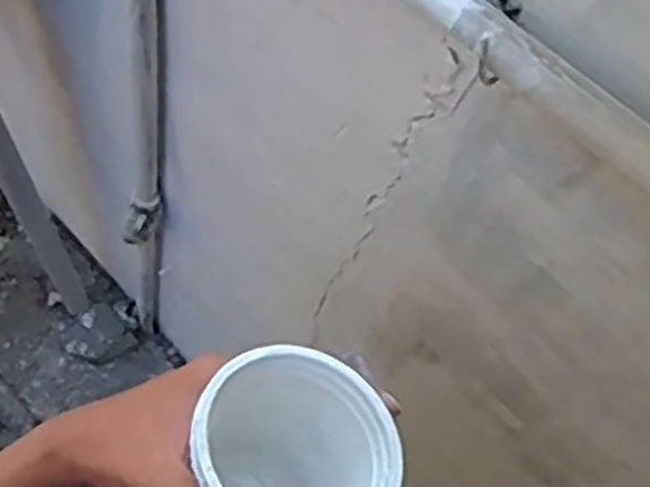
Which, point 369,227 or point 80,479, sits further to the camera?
point 369,227

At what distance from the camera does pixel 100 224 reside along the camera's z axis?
4.176ft

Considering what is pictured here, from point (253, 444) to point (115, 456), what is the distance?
74 millimetres

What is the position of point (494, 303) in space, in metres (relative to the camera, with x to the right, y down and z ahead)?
(0.114, 0.042, 0.608)

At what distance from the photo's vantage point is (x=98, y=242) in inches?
50.59

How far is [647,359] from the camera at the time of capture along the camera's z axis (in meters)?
0.527

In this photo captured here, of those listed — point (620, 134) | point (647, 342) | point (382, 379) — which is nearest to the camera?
point (620, 134)

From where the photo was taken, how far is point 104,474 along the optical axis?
38.2 cm

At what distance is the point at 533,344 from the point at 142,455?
1.058 ft

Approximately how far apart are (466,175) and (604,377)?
0.162 meters

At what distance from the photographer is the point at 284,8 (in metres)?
0.555

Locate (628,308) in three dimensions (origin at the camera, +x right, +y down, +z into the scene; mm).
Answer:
(167, 37, 509)

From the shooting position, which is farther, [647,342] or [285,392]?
[647,342]

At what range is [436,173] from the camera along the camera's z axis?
21.63 inches

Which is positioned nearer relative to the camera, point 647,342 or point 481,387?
point 647,342

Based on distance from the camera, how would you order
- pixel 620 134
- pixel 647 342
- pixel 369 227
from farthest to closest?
pixel 369 227, pixel 647 342, pixel 620 134

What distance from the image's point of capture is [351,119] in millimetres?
583

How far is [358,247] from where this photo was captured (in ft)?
2.297

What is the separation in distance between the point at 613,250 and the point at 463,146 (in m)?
0.100

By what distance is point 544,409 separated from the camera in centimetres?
64.9

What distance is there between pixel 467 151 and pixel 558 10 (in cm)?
12.4

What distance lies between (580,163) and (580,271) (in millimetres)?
84

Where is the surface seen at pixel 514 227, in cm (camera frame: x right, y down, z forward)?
(11.1, -0.8, 53.6)
